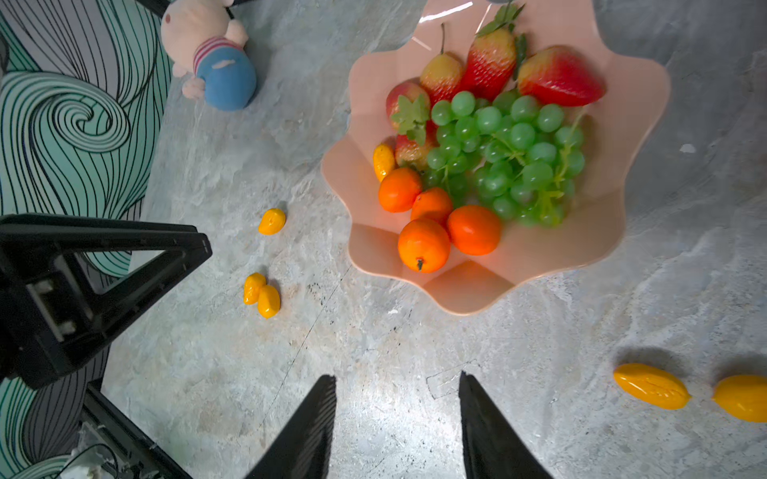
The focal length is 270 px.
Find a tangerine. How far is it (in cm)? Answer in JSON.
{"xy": [472, 222], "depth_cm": 20.2}
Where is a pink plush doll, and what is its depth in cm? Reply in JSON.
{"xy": [203, 38], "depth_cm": 39.0}
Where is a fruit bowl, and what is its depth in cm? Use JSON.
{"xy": [536, 252], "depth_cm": 19.6}
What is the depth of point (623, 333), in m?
0.204
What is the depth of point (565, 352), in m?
0.218
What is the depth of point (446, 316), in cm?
26.1
